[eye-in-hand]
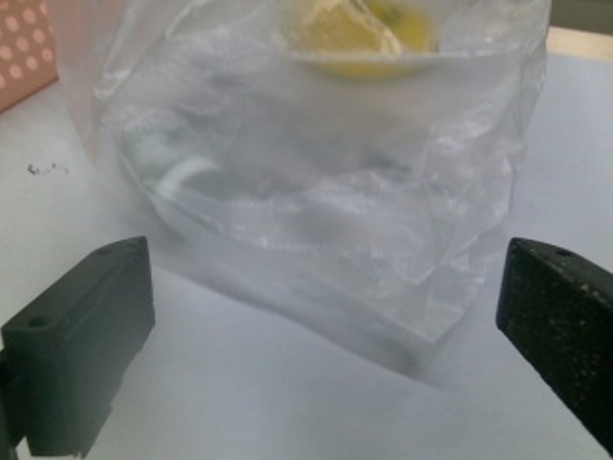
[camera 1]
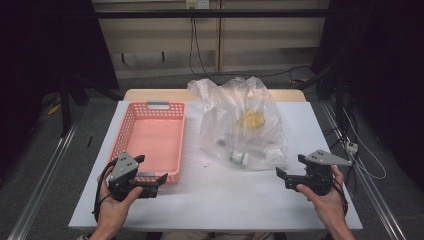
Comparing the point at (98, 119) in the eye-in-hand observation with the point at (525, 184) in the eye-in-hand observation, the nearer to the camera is the point at (525, 184) in the eye-in-hand observation.
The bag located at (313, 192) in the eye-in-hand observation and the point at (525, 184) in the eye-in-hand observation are 12.4 centimeters apart.
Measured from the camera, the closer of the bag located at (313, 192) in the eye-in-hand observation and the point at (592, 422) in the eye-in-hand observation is the point at (592, 422) in the eye-in-hand observation.
